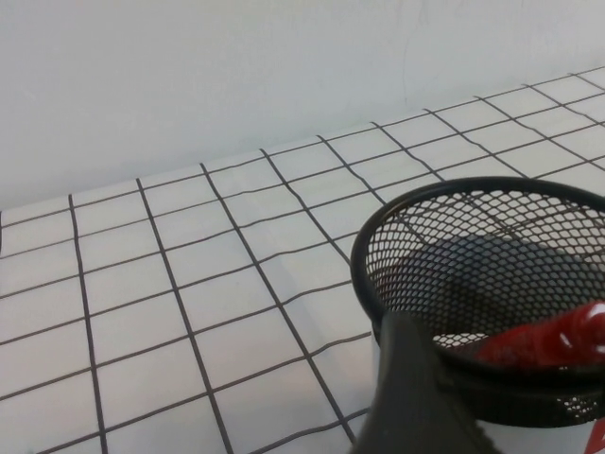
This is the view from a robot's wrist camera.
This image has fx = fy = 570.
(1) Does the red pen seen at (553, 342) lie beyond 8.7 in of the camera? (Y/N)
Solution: N
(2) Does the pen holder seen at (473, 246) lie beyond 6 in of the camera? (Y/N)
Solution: Y
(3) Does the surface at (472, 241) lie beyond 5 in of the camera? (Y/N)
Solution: Y
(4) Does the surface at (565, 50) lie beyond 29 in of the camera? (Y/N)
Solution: N
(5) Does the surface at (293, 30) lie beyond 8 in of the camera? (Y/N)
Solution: Y
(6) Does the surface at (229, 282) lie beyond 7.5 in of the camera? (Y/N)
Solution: Y
